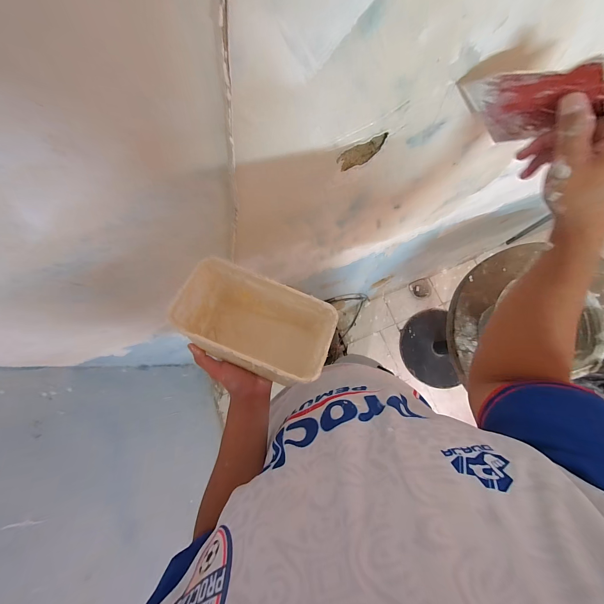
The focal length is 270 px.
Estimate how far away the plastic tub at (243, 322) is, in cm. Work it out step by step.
Opposite edges: (177, 294), (327, 356)
True size ≈ 23.8 cm
Size in pixels = √((327 − 177)² + (356 − 294)²) = 162 px
Depth = focal length × true size / size in pixels = 270 × 23.8 / 162 = 39.7 cm
